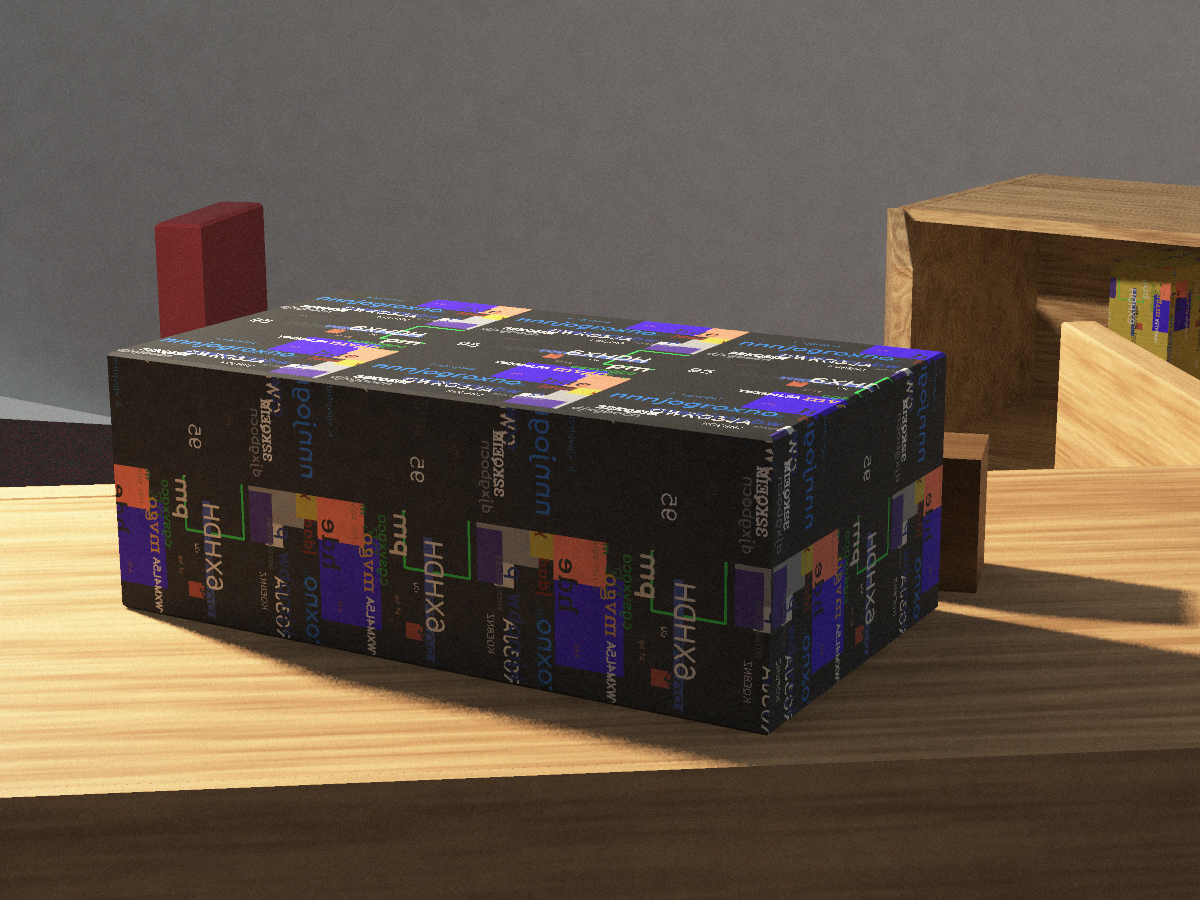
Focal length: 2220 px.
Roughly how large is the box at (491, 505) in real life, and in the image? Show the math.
Actual size ≈ 19.3 cm
Edge pixels: (114, 466), (939, 552)
Size in the image = √((939 − 114)² + (552 − 466)²) = 829 px
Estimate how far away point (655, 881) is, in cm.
43.4
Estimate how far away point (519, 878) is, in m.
0.431
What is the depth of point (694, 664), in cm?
44.9
